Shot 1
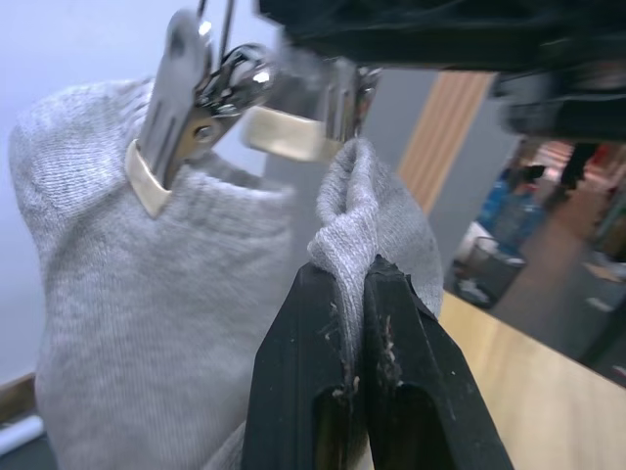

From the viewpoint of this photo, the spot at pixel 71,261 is eleven centimetres away.
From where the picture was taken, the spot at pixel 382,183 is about eleven centimetres away.
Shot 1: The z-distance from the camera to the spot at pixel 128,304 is eleven centimetres.
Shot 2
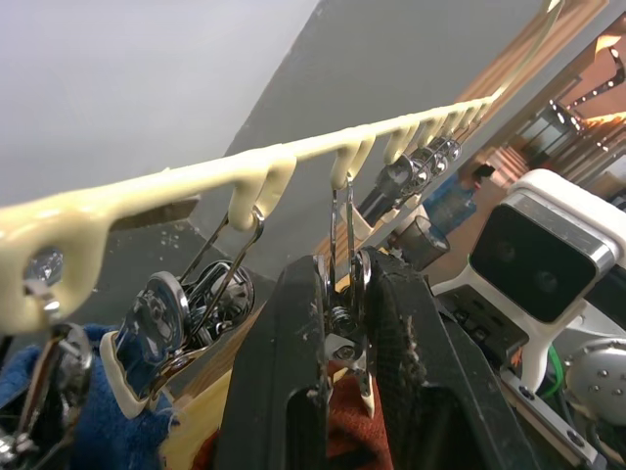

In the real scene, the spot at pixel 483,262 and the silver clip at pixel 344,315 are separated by nine centimetres, point to point.
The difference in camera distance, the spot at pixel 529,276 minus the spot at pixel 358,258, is five centimetres.
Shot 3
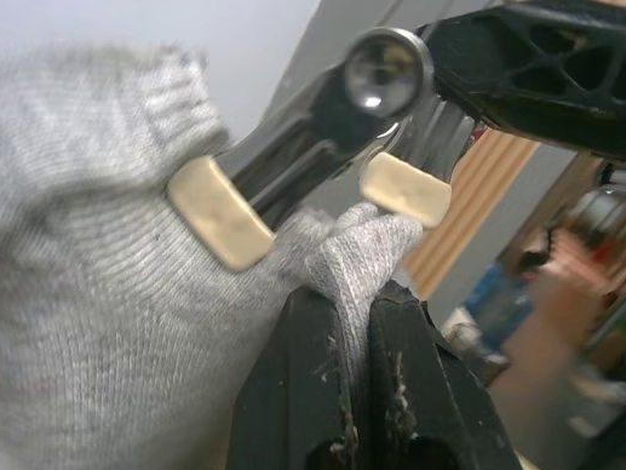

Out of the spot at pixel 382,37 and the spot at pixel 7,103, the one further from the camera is the spot at pixel 382,37.
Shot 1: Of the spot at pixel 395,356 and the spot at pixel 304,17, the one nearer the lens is the spot at pixel 395,356.
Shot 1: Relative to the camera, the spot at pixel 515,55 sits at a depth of eight centimetres.
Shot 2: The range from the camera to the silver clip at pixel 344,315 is ten centimetres.
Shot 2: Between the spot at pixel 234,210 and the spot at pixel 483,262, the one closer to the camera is the spot at pixel 234,210.
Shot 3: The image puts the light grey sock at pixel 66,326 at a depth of eight centimetres.
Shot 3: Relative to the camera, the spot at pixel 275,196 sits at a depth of ten centimetres.
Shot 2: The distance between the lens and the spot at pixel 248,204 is nine centimetres.
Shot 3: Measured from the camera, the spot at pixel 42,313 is eight centimetres away.
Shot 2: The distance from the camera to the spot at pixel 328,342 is ten centimetres.
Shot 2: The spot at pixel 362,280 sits nine centimetres from the camera.
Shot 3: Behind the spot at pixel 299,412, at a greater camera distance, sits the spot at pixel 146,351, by three centimetres.
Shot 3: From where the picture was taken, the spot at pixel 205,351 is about nine centimetres away.
